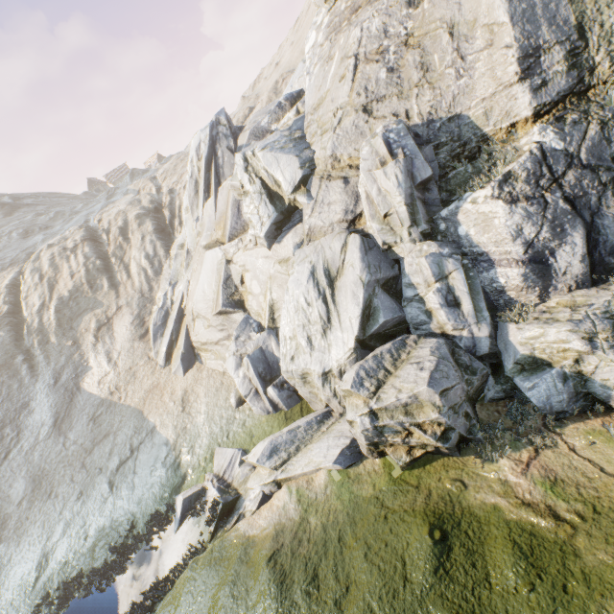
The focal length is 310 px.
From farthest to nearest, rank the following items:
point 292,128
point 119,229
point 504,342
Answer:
point 119,229, point 292,128, point 504,342

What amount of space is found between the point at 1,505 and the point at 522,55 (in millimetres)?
31046

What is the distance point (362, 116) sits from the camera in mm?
12156

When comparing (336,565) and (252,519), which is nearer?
(336,565)

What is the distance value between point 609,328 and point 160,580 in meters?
15.1

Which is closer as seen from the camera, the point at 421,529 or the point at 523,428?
the point at 421,529

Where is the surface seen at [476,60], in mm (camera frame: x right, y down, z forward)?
(5218, -7584, 9461)

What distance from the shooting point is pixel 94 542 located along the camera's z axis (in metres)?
13.5

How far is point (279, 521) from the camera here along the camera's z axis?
926cm

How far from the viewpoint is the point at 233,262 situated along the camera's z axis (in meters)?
17.4

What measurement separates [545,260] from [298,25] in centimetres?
5682

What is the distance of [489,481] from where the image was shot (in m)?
7.12

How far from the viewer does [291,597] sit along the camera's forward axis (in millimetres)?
7098

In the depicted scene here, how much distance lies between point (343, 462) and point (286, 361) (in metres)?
4.30

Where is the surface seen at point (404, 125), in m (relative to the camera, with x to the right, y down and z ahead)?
(3.24, -6.05, 10.21)

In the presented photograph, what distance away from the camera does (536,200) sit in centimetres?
845

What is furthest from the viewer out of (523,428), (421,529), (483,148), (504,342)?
(483,148)

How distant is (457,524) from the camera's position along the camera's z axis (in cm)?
670

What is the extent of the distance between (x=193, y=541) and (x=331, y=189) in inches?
571

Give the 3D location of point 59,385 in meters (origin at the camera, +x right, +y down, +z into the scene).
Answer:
(-18.40, 5.80, 22.78)

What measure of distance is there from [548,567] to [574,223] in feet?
25.6

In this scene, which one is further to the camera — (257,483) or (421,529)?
(257,483)

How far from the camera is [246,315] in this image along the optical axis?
16094 mm
